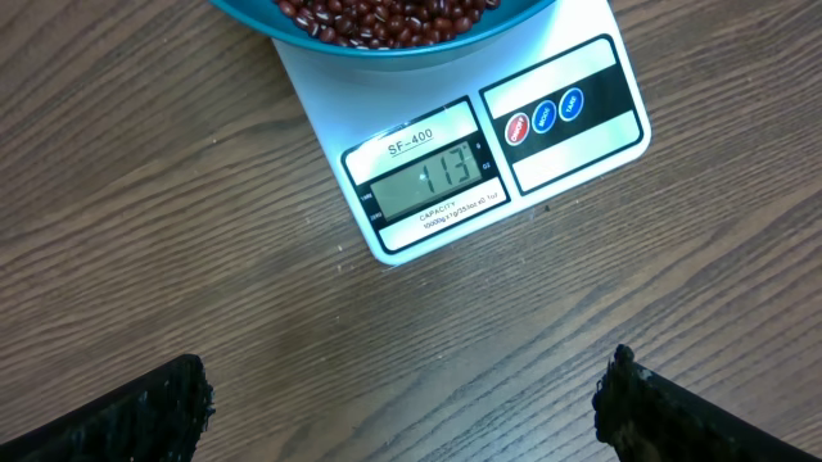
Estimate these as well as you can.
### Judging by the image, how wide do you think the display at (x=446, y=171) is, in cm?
around 1.9 cm

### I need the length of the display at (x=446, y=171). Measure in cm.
around 5.2 cm

